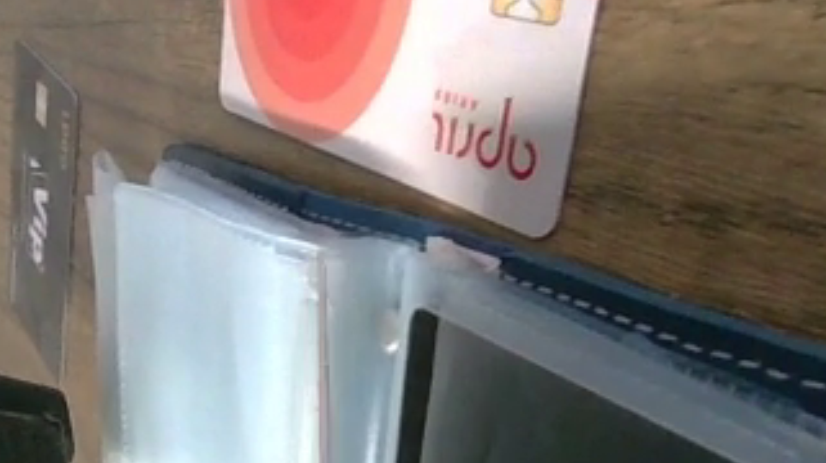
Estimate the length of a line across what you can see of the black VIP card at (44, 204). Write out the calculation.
True span ≈ 8.6 cm
Endpoints: (41, 355), (47, 62)
Span in the image = √((47 − 41)² + (355 − 62)²) = 293 px
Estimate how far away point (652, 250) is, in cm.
10.2
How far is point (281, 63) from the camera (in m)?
0.159
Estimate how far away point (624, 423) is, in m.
0.094
